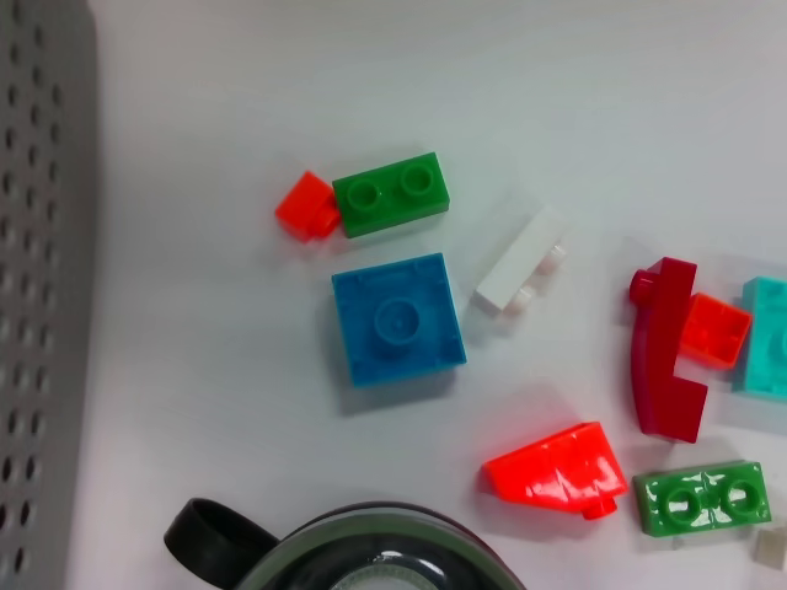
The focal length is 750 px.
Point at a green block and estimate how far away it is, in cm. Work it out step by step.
Pixel: (406, 191)
Edge pixels: (340, 210), (443, 180)
Size in the image = √((443 − 340)² + (210 − 180)²) = 107 px
Real size ≈ 3.1 cm
Depth = focal length × real size / size in the image = 750 × 3.1 / 107 = 21.7 cm
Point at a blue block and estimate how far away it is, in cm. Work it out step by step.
Pixel: (397, 316)
Edge pixels: (387, 265), (410, 377)
Size in the image = √((410 − 387)² + (377 − 265)²) = 114 px
Real size ≈ 3.2 cm
Depth = focal length × real size / size in the image = 750 × 3.2 / 114 = 21.1 cm
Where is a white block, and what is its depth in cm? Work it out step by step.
Pixel: (531, 248)
Edge pixels: (491, 304), (564, 219)
Size in the image = √((564 − 491)² + (304 − 219)²) = 112 px
Real size ≈ 3.2 cm
Depth = focal length × real size / size in the image = 750 × 3.2 / 112 = 21.4 cm
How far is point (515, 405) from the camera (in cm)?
21.4
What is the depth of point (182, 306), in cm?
22.2
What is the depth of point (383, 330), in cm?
20.9
